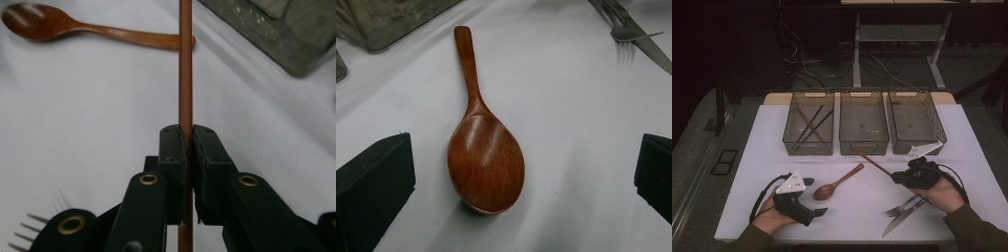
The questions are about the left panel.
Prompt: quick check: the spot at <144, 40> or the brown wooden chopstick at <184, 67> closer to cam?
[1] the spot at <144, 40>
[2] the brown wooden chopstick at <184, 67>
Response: 2

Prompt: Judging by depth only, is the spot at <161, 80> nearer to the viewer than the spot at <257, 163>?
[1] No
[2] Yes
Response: 1

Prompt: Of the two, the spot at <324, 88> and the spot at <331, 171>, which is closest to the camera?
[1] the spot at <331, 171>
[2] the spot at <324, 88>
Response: 1

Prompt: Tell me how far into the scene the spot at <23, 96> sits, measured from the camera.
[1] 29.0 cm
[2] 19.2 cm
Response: 2

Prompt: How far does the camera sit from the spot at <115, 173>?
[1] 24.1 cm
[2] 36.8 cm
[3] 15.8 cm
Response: 3

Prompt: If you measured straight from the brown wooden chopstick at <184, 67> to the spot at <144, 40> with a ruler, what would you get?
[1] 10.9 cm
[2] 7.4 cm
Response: 1

